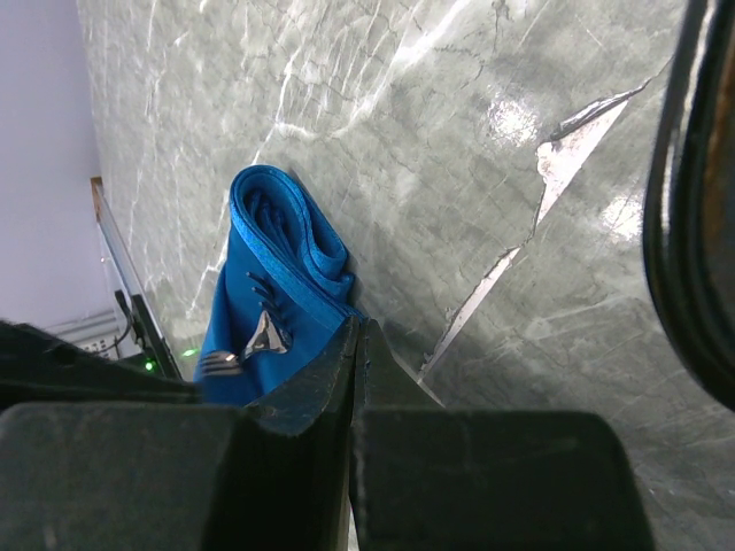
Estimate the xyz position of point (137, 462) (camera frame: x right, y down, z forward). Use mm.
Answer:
(-17, 13, 31)

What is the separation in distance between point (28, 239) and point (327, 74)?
0.676 metres

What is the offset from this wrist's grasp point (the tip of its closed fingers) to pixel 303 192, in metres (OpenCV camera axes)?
(-0.022, -0.049, 0.022)

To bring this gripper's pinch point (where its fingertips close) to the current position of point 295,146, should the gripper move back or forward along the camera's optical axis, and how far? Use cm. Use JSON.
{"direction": "forward", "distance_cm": 2.2}

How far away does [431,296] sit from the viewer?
5.17 inches

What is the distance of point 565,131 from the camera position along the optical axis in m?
0.088

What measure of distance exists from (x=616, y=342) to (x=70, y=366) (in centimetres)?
16.9

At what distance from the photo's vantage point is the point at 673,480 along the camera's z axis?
88 mm

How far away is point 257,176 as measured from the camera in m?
0.170

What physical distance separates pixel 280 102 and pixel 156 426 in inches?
6.32

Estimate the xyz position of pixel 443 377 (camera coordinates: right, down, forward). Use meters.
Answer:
(0.020, 0.031, 0.136)

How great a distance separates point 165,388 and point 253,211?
79 mm

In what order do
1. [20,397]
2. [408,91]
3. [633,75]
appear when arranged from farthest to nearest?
[20,397]
[408,91]
[633,75]

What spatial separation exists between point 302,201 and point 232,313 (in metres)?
0.088

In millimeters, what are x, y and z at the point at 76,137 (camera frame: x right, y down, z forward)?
(-376, -170, 560)

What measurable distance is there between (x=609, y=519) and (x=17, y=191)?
0.730 m

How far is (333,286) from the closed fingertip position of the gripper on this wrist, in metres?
0.019

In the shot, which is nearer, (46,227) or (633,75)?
(633,75)

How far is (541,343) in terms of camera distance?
105 millimetres

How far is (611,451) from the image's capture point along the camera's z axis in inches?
1.25

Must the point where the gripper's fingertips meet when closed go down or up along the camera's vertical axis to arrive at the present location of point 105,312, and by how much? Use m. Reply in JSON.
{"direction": "down", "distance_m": 0.053}

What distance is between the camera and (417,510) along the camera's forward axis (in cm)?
2.9

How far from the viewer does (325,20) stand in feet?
0.456

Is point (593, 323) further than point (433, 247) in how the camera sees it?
No

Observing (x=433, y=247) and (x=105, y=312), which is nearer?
(x=433, y=247)

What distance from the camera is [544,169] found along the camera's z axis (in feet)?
0.308

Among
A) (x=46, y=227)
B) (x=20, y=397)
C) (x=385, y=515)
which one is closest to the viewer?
(x=385, y=515)
